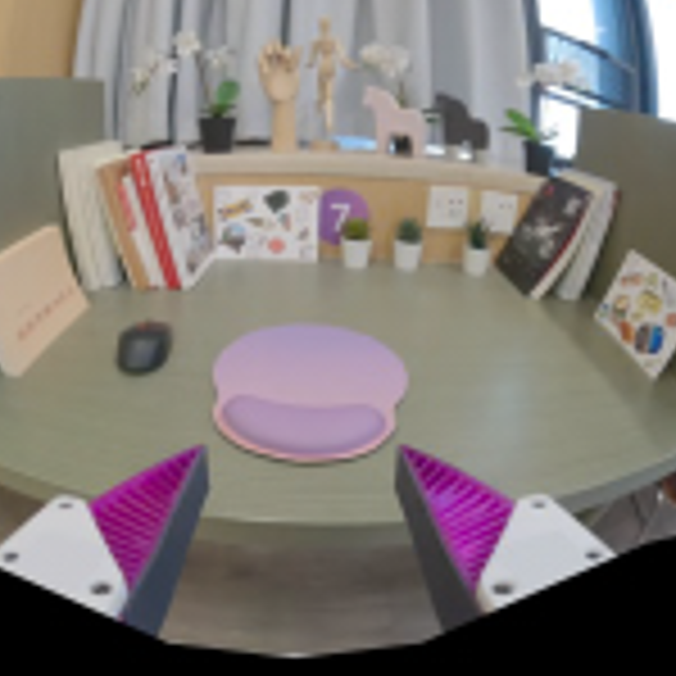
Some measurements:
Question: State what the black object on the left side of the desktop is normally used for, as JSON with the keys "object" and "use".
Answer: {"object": "computer mouse", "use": "moving a cursor and clicking on a computer"}

Question: Depth to the round lilac mouse mat located at <310, 387>, please. Measure in centimeters.
Answer: Around 44.9 centimetres.

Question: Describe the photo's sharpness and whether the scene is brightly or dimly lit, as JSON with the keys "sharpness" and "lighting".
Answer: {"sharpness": "slightly blurry", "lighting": "bright"}

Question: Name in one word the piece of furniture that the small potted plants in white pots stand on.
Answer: Desk

Question: Give the 3D distance separating the leaning card located at <20, 297> and the grey-green desk located at <469, 374>. Measure in centimeters.
Answer: It comes to 61.9 centimetres.

Question: Which is closest to the camera between point <242, 6> and the leaning card located at <20, 297>?
Answer: The leaning card located at <20, 297> is closest.

